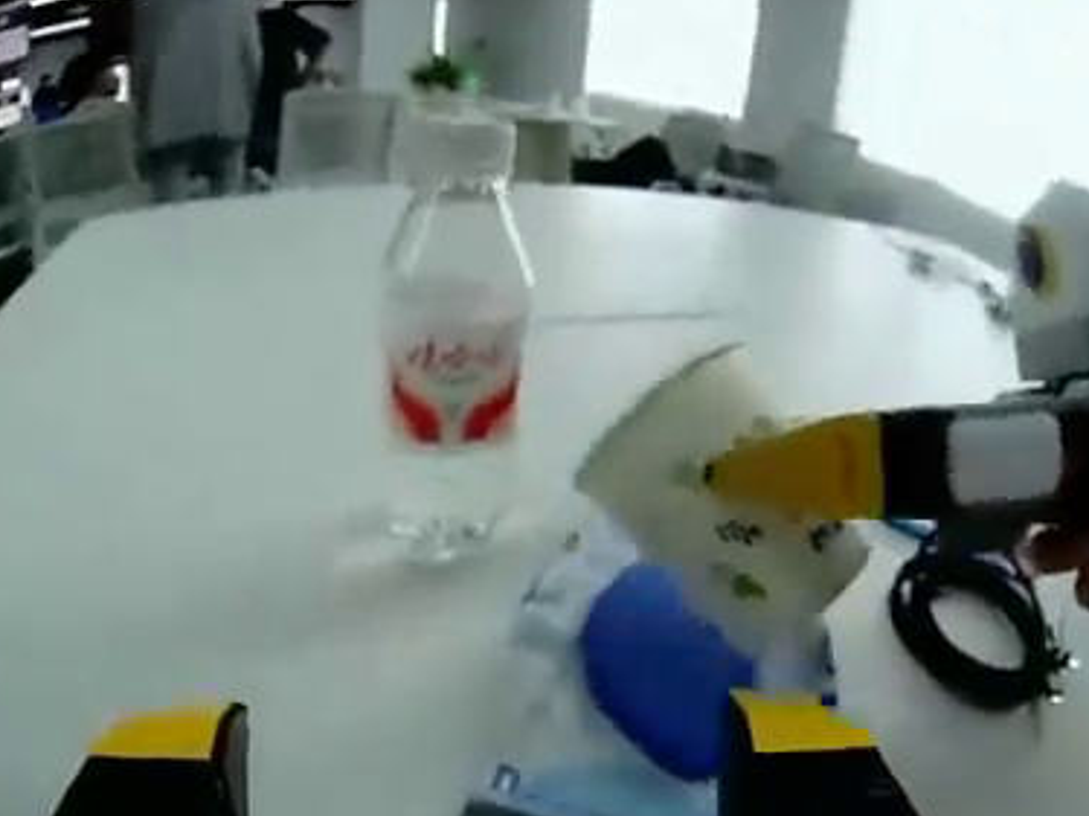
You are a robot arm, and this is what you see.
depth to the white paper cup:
0.162 metres
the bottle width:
0.049 metres
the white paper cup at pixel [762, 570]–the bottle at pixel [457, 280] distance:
0.132 metres
